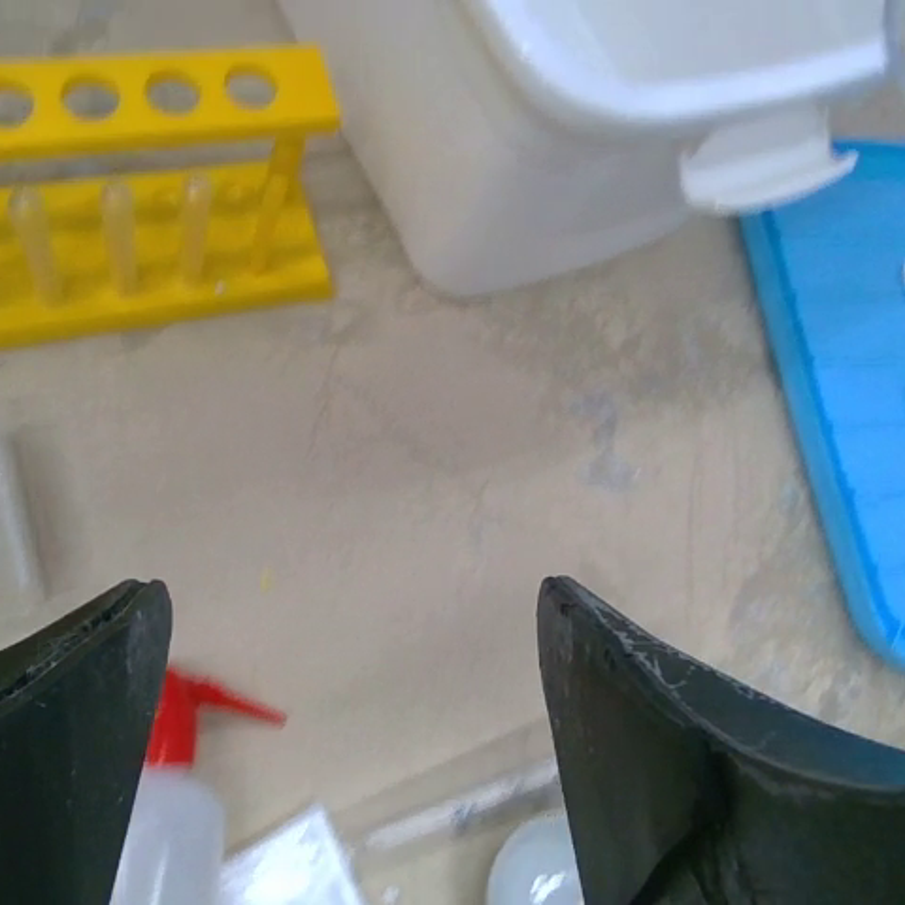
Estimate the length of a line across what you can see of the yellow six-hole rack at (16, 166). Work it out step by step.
True span ≈ 11.6 cm
Opposite edges: (12, 61), (24, 343)
Apparent span = √((24 − 12)² + (343 − 61)²) = 282 px
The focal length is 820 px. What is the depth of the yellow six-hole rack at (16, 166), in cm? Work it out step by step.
Depth = focal length × true span / apparent span = 820 × 11.6 / 282 = 33.7 cm
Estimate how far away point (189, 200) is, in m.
0.321
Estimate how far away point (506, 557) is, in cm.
40.0
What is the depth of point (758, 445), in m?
0.458
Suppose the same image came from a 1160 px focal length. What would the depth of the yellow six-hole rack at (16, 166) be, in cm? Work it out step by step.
Depth = focal length × true span / apparent span = 1160 × 11.6 / 282 = 47.7 cm
